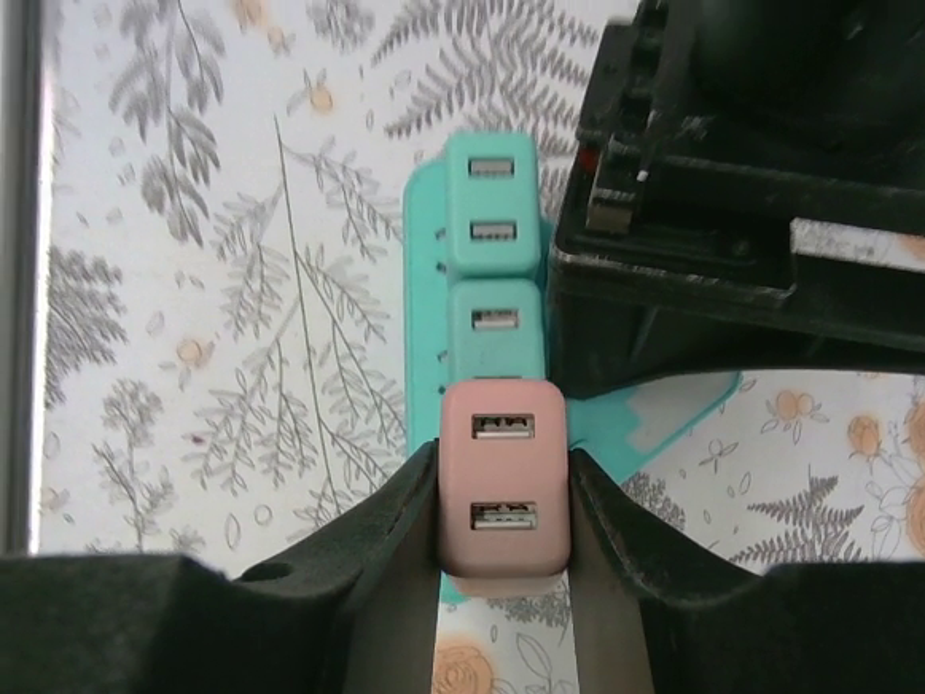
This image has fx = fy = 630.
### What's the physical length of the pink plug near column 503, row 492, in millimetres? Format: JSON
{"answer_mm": 42}

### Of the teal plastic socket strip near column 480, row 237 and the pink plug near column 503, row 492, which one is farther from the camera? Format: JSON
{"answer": "teal plastic socket strip"}

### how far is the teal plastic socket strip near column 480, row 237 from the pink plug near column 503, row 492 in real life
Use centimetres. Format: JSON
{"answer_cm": 7.6}

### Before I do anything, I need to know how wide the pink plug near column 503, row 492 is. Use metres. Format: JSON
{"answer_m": 0.025}

